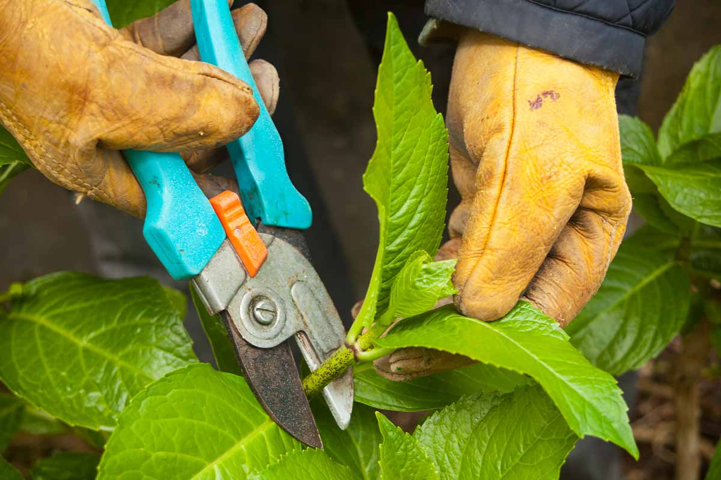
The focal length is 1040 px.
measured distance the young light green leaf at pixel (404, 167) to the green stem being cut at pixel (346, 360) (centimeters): 10.4
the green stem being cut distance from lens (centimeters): 52.6
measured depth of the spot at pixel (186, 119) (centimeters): 51.2
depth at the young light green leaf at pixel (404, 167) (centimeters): 49.2
